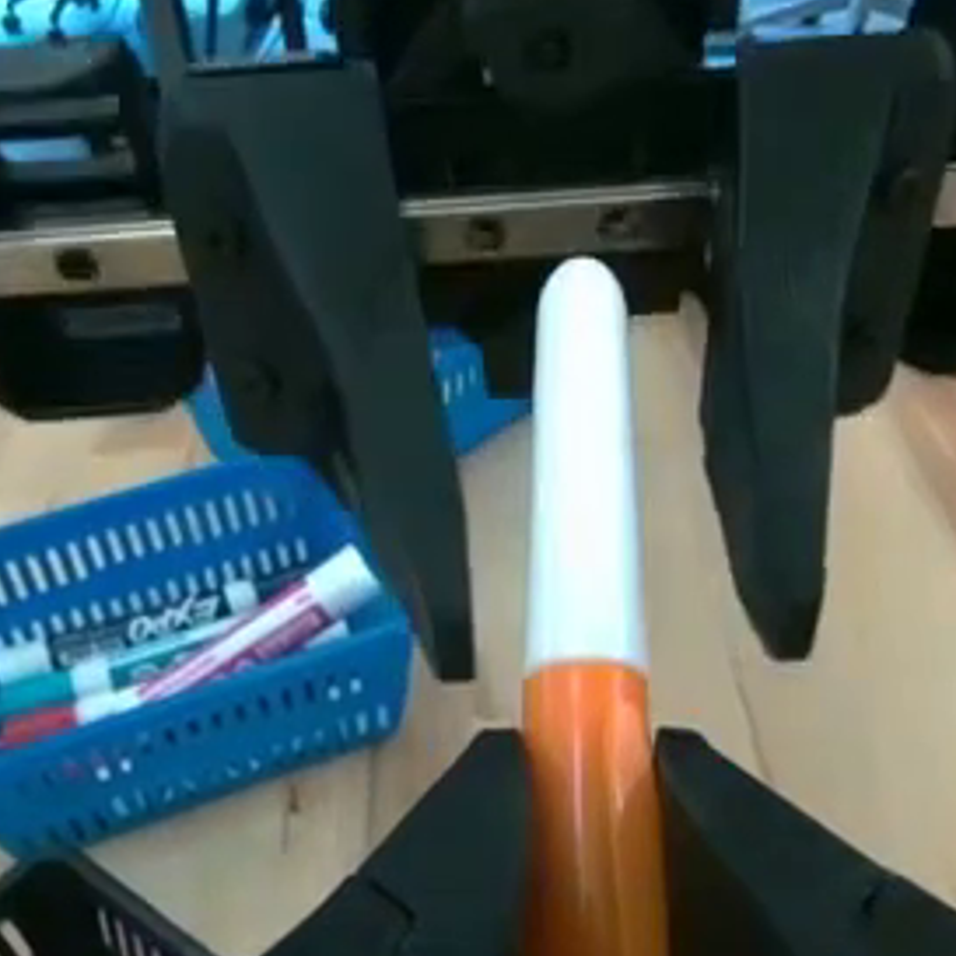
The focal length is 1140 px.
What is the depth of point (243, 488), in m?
0.409
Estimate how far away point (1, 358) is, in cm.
18.0
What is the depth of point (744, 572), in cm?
12.3
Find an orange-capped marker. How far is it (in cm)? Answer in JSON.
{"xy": [597, 954], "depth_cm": 9.1}
